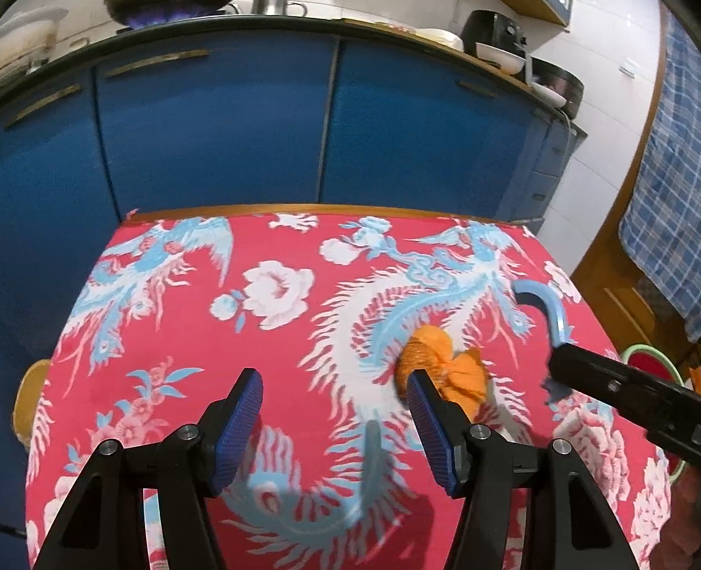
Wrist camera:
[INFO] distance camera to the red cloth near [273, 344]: 193 millimetres
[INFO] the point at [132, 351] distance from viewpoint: 165 millimetres
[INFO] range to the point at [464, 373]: 180 millimetres
